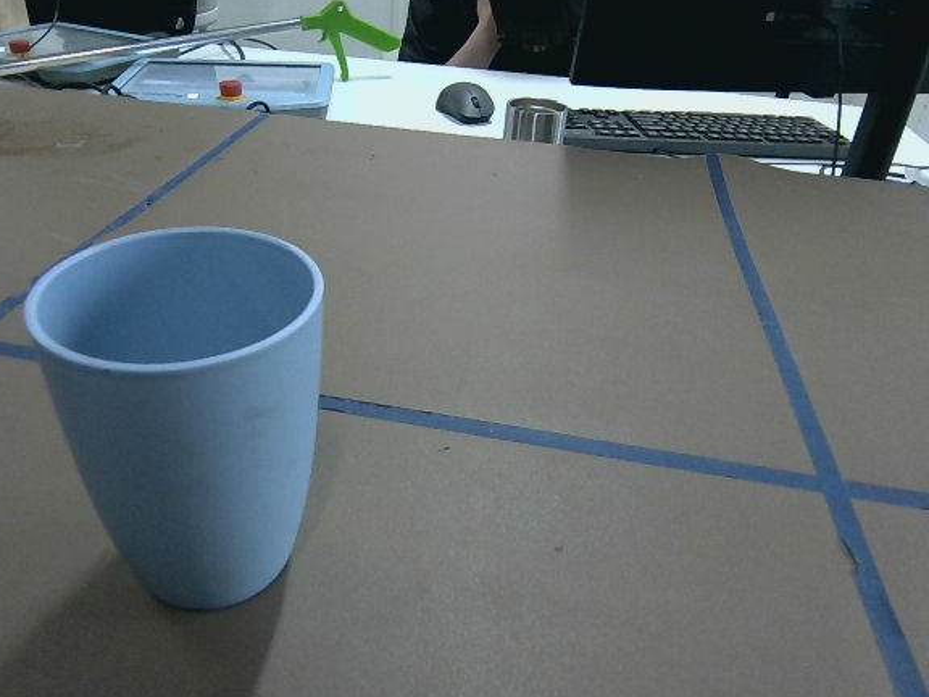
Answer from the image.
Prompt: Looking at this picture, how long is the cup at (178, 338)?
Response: 118mm

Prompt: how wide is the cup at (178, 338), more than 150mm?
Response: no

